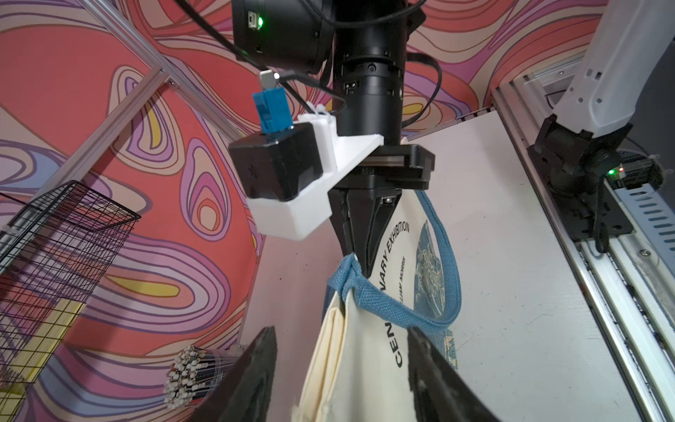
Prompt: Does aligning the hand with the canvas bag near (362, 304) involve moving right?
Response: Yes

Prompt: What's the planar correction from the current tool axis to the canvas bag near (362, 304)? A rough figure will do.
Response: Move 1 cm to the right and 3 cm down.

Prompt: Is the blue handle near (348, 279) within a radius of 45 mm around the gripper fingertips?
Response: No

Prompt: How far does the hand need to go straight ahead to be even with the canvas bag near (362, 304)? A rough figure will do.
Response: 5 cm more.

